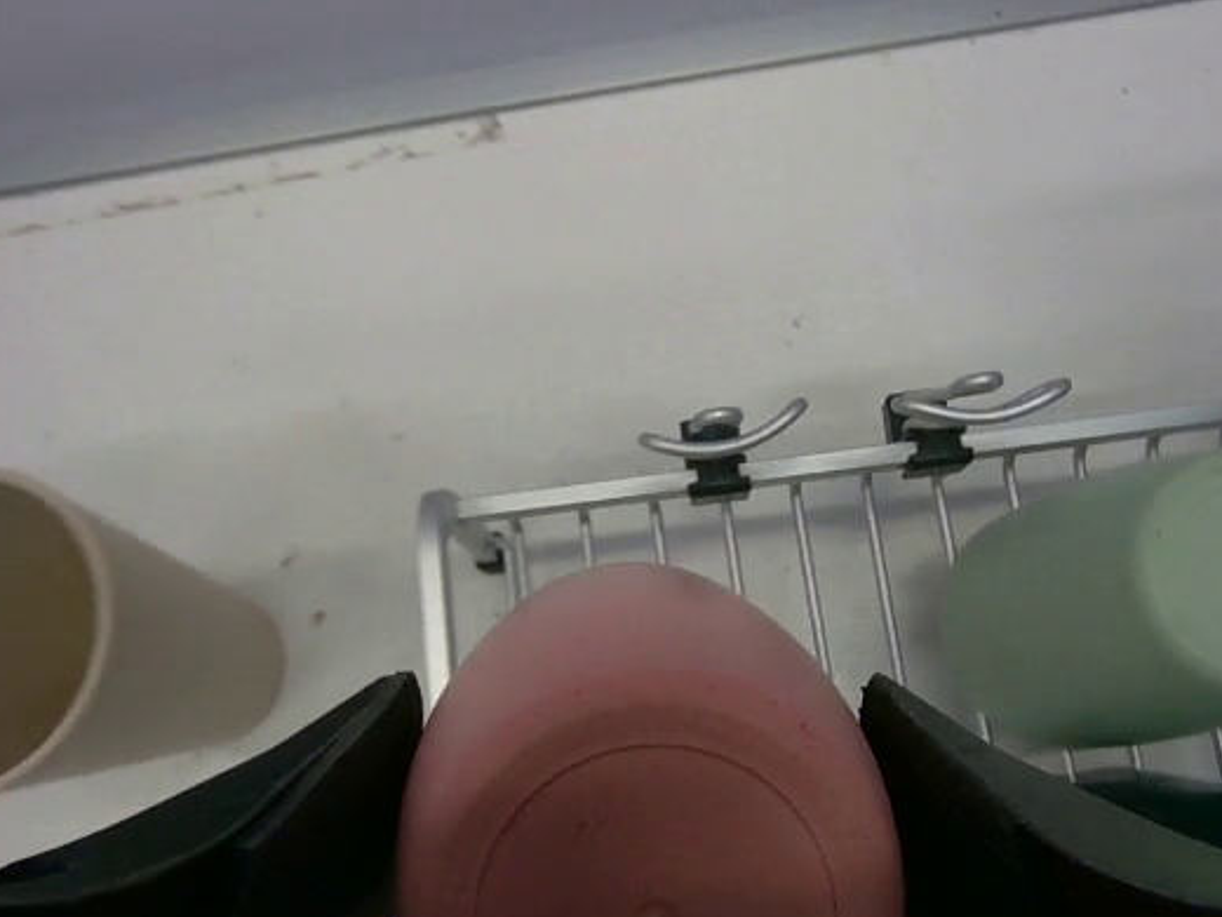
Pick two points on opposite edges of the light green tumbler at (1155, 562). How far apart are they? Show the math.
Real size: about 6.2 cm
Edge pixels: (1137, 466), (1187, 734)
Size in pixels = sqrt((1187 - 1137)^2 + (734 - 466)^2) = 273 px
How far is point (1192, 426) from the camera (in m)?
0.283
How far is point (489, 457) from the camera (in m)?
0.367
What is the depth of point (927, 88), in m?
0.383
